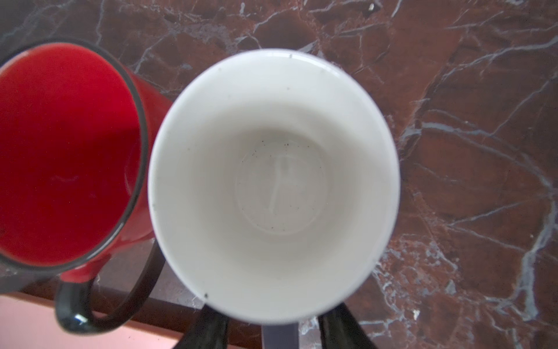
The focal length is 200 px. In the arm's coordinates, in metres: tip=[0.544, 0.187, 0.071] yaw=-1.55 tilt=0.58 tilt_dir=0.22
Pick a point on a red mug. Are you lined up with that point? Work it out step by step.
Red mug: pixel (82, 114)
Spot straight below the gripper: (269, 288)
Offset right in the image ≈ -0.107 m
Offset up in the image ≈ 0.084 m
Image right, in the arm's axes = (cos(yaw), sin(yaw)) = (cos(-1.55), sin(-1.55)) = (0.021, -1.000)
Image up, in the arm's axes = (-sin(yaw), cos(yaw)) = (1.000, 0.021)
Move = offset right · image right + offset up · image up = -0.107 · (0.021, -1.000) + 0.084 · (1.000, 0.021) = (0.082, 0.109) m
Target = tip + move = (0.544, 0.187) + (0.082, 0.109) = (0.626, 0.296) m
Length of the move = √(0.082² + 0.109²) = 0.136 m
Lined up (within 0.02 m)? 0.136 ≥ 0.02, so no
